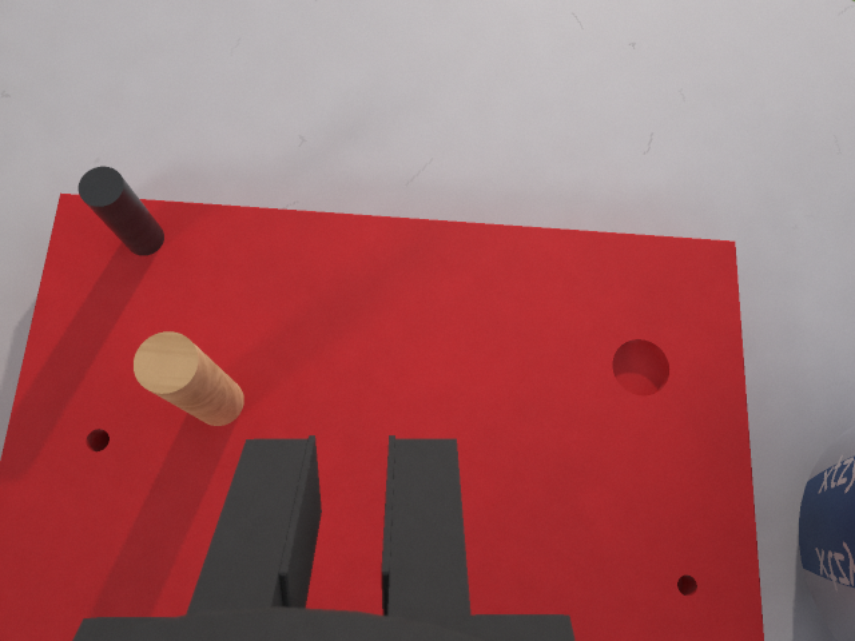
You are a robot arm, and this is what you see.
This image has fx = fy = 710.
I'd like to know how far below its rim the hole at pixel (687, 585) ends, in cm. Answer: 1 centimetre
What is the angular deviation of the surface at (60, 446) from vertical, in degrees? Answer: 90 degrees
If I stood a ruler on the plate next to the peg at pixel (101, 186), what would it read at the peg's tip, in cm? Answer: 3 centimetres
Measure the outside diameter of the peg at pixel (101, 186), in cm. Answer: 1 centimetre
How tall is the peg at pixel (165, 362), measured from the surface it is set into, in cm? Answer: 4 centimetres
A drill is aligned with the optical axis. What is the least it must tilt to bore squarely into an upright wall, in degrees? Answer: 73 degrees
